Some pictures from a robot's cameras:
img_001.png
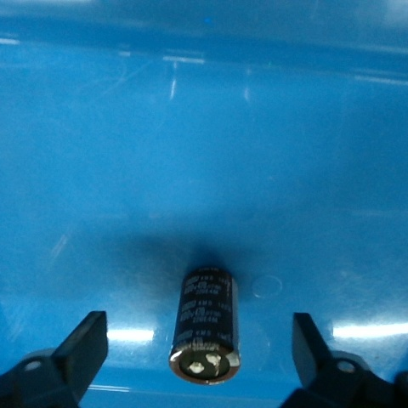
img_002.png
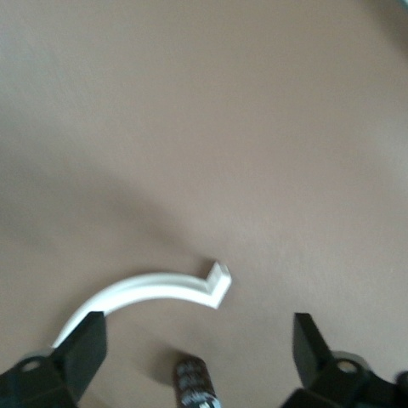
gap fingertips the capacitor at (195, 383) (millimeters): 89
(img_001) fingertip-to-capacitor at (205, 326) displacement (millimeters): 4 to the right / 15 up / 25 back
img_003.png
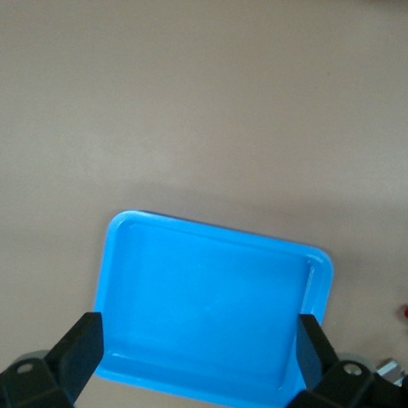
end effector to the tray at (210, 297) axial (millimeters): 339
